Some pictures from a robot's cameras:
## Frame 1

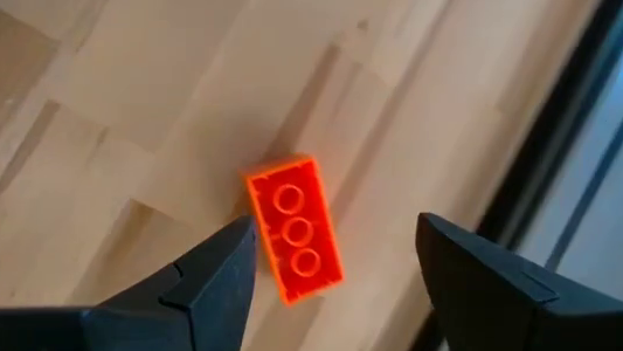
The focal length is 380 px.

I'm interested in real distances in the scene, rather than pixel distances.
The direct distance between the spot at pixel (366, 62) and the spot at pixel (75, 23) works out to 13 centimeters.
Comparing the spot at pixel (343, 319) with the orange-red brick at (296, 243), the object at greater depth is the spot at pixel (343, 319).
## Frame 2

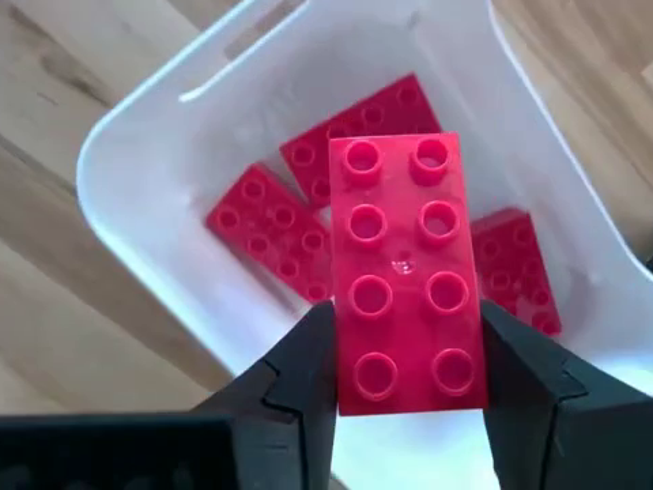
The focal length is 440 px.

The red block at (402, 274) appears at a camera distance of 9 centimeters.
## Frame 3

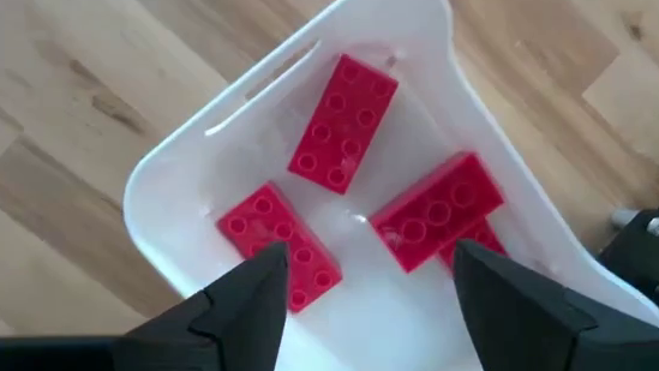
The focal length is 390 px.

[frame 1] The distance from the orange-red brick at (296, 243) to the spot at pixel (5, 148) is 13 centimeters.
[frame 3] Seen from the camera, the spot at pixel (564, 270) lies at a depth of 22 centimeters.
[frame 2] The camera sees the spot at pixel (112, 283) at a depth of 22 centimeters.
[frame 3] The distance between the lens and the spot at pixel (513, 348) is 7 centimeters.
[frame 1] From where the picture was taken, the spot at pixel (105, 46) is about 15 centimeters away.
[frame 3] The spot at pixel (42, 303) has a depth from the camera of 22 centimeters.
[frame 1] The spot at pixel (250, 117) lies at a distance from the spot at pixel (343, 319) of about 12 centimeters.
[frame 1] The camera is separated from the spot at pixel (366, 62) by 19 centimeters.
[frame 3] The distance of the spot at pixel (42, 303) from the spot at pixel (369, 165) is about 20 centimeters.
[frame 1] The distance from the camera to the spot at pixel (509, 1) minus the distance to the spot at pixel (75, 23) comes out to 7 centimeters.
